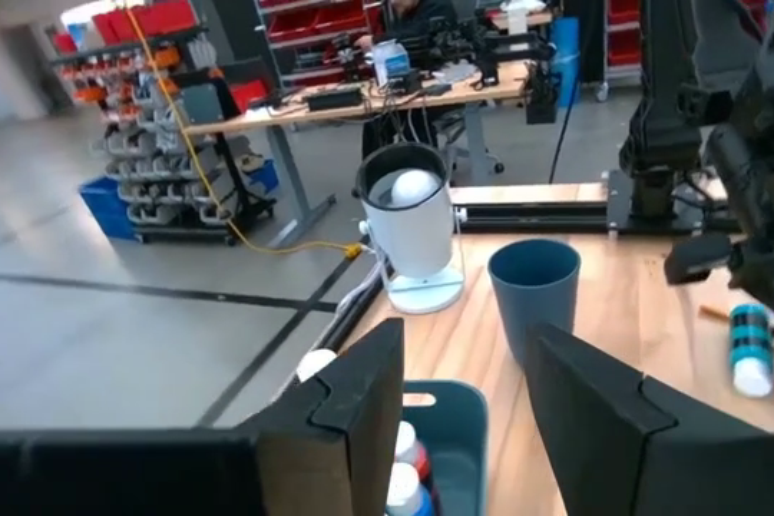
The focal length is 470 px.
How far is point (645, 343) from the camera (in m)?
0.485
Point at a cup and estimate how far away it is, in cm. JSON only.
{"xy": [532, 267], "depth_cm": 47.4}
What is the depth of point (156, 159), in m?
2.776
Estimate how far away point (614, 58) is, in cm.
392.4
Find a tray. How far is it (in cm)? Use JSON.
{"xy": [450, 422], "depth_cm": 39.6}
